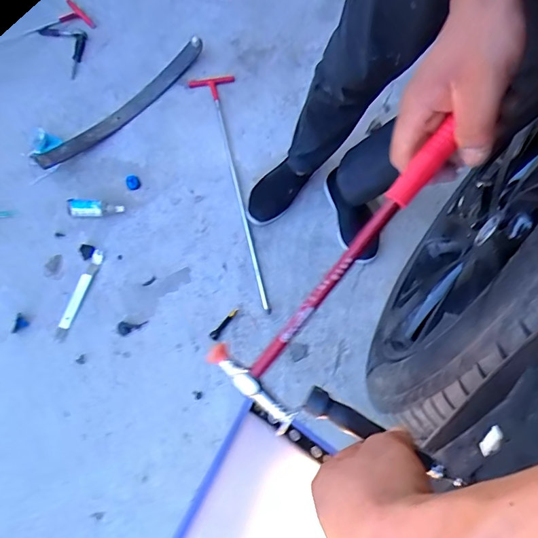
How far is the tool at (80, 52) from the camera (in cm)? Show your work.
Opposite edges: (77, 31), (74, 79)
True size across the view: about 14.5 cm
Apparent size = sqrt((77 - 74)^2 + (79 - 31)^2) = 48 px
Focal length: about 410 px
Depth = focal length * true size / apparent size = 410 * 14.5 / 48 = 123.9 cm
